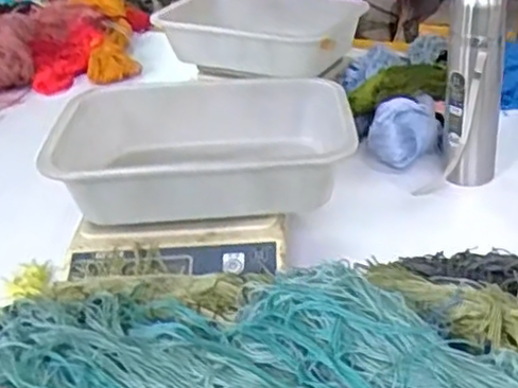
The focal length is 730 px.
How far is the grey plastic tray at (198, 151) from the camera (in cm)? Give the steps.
Edges: (37, 159), (358, 139)
Physical size ≈ 31.8 cm
Size in the image = sqrt((358 - 37)^2 + (159 - 139)^2) = 322 px
Distance = focal length * physical size / size in the image = 730 * 31.8 / 322 = 72.1 cm
